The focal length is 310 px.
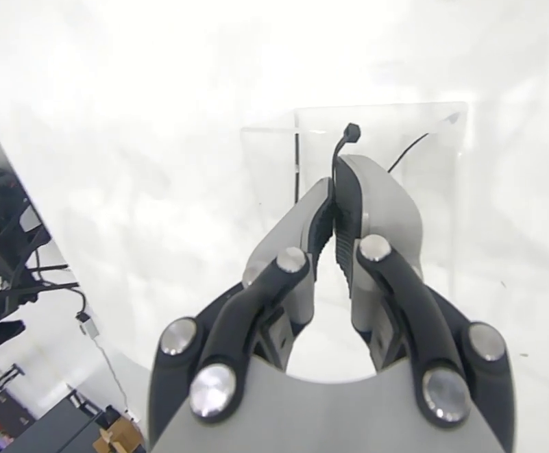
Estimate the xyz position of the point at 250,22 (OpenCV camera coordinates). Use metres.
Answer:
(-0.013, -0.109, 0.150)

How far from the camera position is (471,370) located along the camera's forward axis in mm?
63

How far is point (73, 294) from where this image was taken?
324.6 cm

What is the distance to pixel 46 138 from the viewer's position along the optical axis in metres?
0.354

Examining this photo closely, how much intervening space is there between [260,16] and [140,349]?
475 millimetres

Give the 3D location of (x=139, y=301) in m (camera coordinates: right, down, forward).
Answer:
(-0.153, 0.082, 0.423)

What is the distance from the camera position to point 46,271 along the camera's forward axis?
2.871 metres

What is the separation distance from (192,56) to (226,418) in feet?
0.621

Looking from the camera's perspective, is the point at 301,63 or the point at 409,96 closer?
the point at 409,96

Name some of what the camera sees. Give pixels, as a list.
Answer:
- small clear plastic stand (271, 132)
- thin black plastic zip tie (352, 132)

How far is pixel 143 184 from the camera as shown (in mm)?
291

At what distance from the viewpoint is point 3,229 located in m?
2.453

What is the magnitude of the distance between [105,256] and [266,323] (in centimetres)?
38.5

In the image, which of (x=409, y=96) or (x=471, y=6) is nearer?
(x=471, y=6)

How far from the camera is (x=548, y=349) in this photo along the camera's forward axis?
147mm

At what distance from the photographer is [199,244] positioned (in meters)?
0.287

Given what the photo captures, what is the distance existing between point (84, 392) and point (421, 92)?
18.150ft
